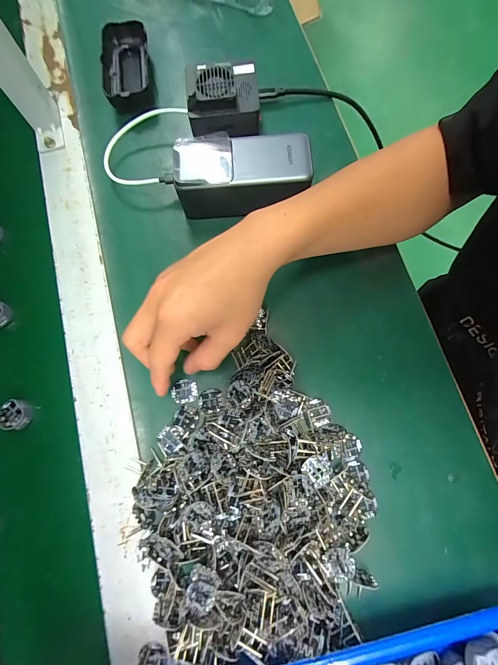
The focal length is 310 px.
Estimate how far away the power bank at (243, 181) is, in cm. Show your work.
Edge pixels: (172, 180), (313, 170)
Real span: about 14.1 cm
Span in the image = sqrt((313 - 172)^2 + (180 - 170)^2) = 141 px
Depth = focal length * real span / span in the image = 310 * 14.1 / 141 = 31.0 cm
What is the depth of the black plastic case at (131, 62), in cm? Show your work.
Edge pixels: (121, 22), (131, 113)
Real span: about 10.9 cm
Span in the image = sqrt((131 - 121)^2 + (113 - 22)^2) = 92 px
Depth = focal length * real span / span in the image = 310 * 10.9 / 92 = 36.7 cm
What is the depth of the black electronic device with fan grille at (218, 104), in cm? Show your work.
Edge pixels: (230, 62), (230, 137)
Real span: about 8.2 cm
Span in the image = 137 - 62 = 75 px
Depth = focal length * real span / span in the image = 310 * 8.2 / 75 = 33.9 cm
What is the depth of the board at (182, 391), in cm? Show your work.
Edge pixels: (170, 391), (198, 391)
Real span: about 2.6 cm
Span in the image = 198 - 170 = 28 px
Depth = focal length * real span / span in the image = 310 * 2.6 / 28 = 28.8 cm
